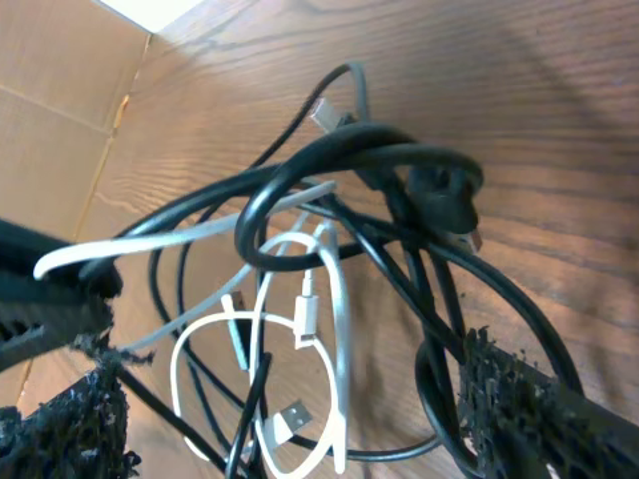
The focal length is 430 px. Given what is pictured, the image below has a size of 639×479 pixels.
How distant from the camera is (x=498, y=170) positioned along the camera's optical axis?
226mm

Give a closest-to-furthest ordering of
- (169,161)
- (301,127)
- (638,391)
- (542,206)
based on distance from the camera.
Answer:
(638,391) → (542,206) → (301,127) → (169,161)

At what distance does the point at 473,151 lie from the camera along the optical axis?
0.786ft

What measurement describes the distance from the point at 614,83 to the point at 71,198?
83.2cm

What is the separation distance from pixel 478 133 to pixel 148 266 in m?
0.399

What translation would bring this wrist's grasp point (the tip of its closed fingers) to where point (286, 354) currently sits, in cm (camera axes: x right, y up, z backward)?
(-1.3, -4.4, -19.8)

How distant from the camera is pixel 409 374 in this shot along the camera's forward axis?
22.7 centimetres

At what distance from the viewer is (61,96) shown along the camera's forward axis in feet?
2.432

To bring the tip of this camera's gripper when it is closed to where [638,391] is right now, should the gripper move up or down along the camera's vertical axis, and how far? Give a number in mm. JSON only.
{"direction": "down", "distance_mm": 20}

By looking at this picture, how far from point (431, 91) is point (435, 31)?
0.045 meters

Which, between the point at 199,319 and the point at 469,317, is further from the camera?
the point at 199,319

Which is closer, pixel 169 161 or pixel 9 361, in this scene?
pixel 9 361

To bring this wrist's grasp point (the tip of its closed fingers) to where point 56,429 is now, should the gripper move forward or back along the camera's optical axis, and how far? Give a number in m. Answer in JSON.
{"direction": "back", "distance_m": 0.026}

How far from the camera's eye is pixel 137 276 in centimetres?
51.4

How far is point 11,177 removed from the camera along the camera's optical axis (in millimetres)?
709

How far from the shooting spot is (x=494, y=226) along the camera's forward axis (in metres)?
0.219

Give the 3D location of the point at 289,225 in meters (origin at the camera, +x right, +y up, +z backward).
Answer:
(-0.024, 0.011, -0.330)

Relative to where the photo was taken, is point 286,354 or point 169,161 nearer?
point 286,354

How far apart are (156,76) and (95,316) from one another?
0.713 m

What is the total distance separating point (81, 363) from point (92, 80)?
0.524 meters

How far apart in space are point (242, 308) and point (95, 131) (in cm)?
63.5

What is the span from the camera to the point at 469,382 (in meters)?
0.094

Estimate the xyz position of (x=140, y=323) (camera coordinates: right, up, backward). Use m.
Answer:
(-0.202, -0.095, -0.469)

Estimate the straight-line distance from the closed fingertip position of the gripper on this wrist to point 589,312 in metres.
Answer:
0.145

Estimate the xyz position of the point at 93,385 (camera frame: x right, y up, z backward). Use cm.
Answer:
(-4.5, -2.9, -8.2)

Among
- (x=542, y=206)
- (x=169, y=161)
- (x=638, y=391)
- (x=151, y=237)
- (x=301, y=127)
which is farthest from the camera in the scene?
(x=169, y=161)

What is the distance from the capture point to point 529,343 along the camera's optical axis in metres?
0.192
